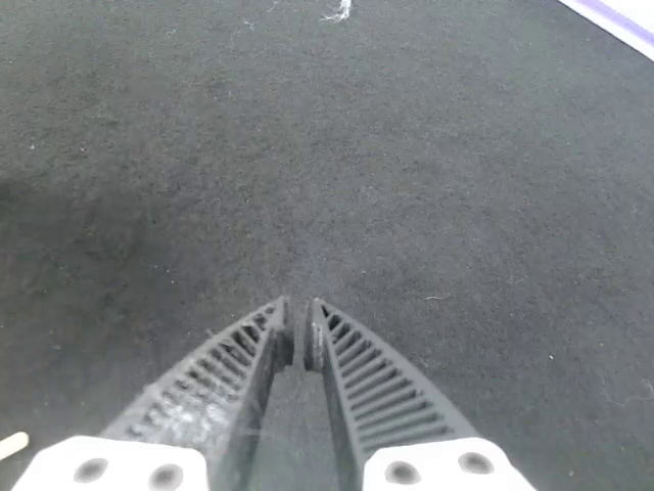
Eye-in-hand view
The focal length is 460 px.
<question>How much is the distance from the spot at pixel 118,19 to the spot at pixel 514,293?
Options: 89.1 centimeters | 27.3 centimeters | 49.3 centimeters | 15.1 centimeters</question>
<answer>27.3 centimeters</answer>
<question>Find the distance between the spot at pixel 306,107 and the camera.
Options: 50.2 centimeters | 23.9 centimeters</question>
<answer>23.9 centimeters</answer>
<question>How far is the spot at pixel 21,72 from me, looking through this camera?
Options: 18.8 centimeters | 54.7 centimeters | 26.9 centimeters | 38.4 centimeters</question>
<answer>26.9 centimeters</answer>
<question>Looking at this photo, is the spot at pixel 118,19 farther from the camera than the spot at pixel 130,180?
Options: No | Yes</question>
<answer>Yes</answer>
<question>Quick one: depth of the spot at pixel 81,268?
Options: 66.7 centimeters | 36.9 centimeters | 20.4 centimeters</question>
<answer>20.4 centimeters</answer>
